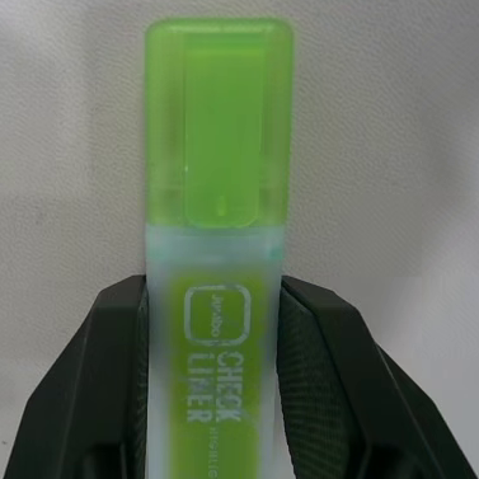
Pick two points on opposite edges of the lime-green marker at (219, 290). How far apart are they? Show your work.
Physical size: about 2.4 cm
Opposite edges: (149, 290), (278, 290)
Size in the image = 278 - 149 = 129 px
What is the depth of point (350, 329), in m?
0.076
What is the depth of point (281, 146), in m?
0.087
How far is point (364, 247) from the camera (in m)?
0.094
